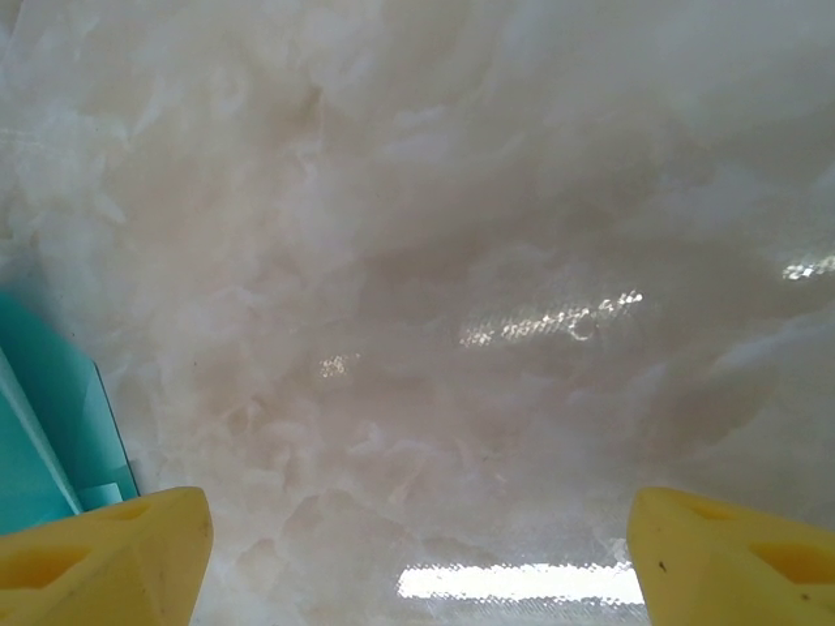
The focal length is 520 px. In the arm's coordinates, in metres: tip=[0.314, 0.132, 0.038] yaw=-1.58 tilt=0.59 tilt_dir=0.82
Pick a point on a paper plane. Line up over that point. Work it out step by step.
Paper plane: pixel (46, 424)
Spot straight below the gripper: (476, 462)
Error right in the image ≈ -0.172 m
Error up in the image ≈ -0.011 m (as if seen from straight overhead; perspective puts the point's pixel above the landing spot)
Image right, in the arm's axes = (cos(yaw), sin(yaw)) = (cos(-1.58), sin(-1.58)) = (-0.009, -1.000)
Image up, in the arm's axes = (-sin(yaw), cos(yaw)) = (1.000, -0.009)
Move = error right * image right + error up * image up = -0.172 * (-0.009, -1.000) + (-0.011) * (1.000, -0.009) = (-0.009, 0.172) m
Target = tip + move = (0.314, 0.132) + (-0.009, 0.172) = (0.305, 0.304) m
Distance to move = sqrt((-0.009)^2 + 0.172^2) = 0.172 m
Lined up before the move (within 0.02 m)? 0.172 >= 0.02, so no
